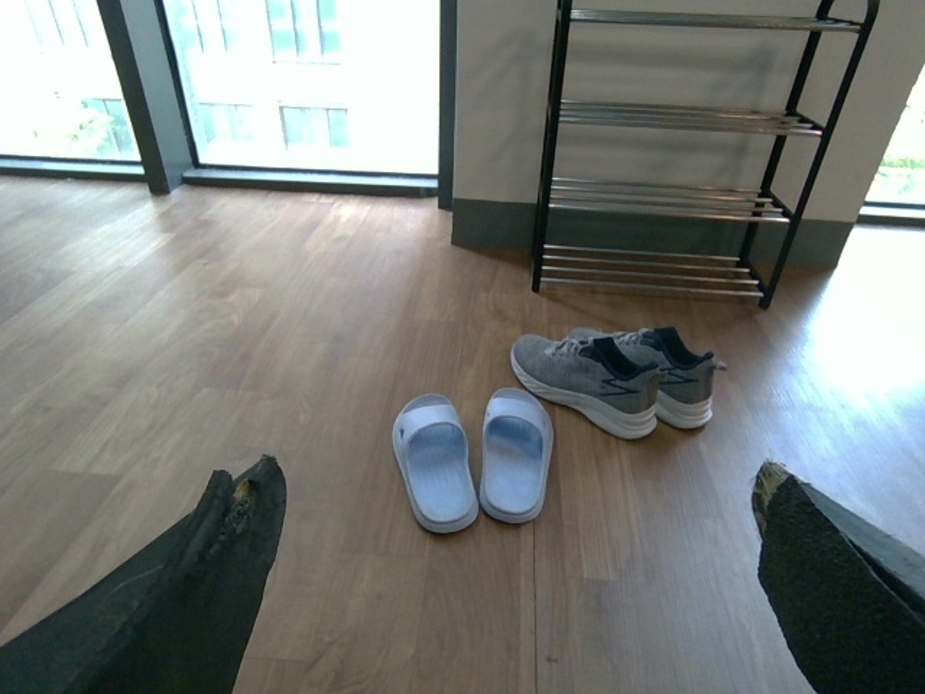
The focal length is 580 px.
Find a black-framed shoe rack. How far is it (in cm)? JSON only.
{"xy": [560, 263], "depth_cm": 132.0}
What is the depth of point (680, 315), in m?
1.11
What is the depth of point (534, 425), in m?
0.77
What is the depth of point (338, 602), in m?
0.62
